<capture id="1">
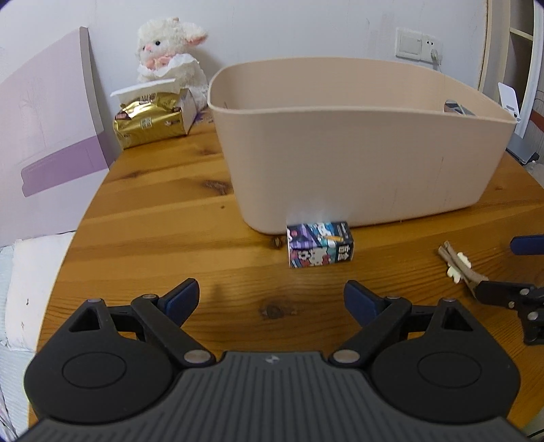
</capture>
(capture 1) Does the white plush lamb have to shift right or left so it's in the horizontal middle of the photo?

right

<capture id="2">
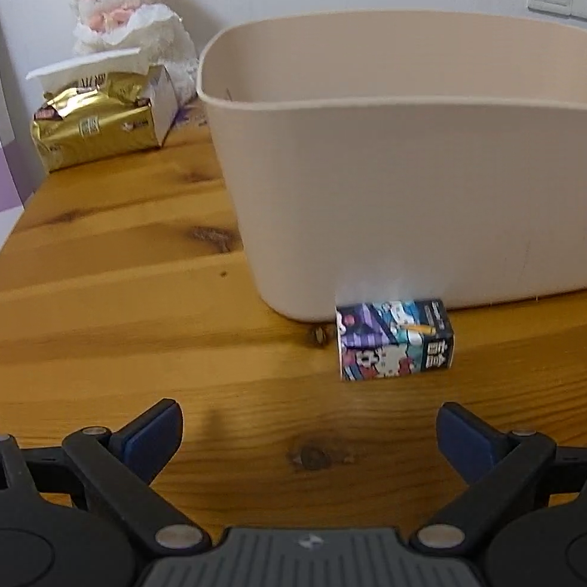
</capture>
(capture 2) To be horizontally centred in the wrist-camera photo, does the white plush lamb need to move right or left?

right

